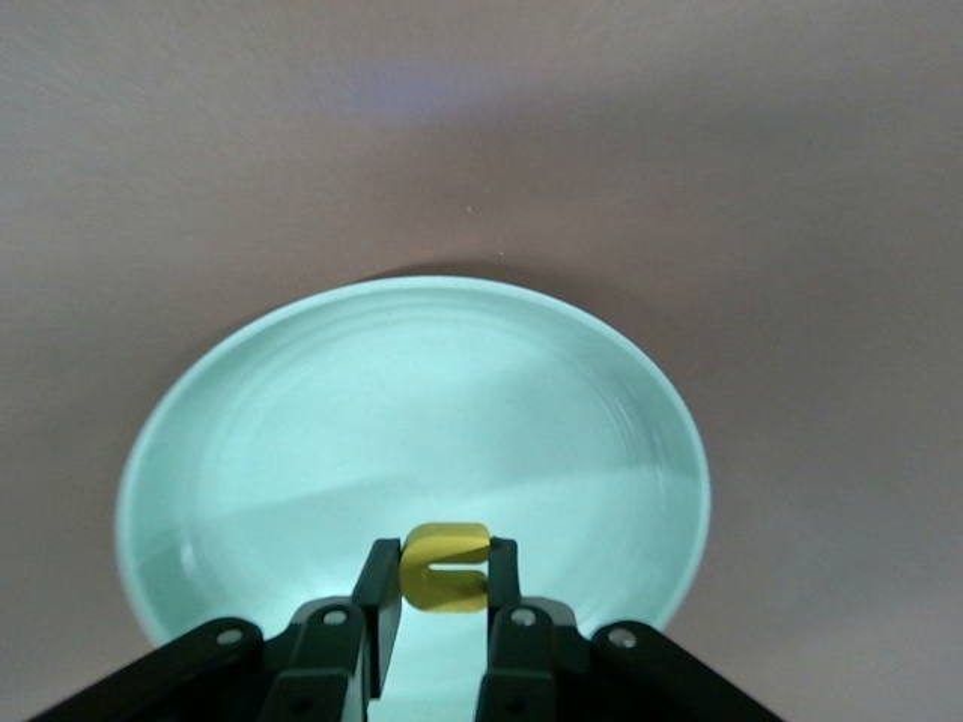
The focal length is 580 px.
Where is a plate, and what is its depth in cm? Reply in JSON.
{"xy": [376, 409], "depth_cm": 19.6}
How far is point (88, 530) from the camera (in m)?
0.208
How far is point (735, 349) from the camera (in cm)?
21.2
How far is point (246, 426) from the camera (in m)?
0.190
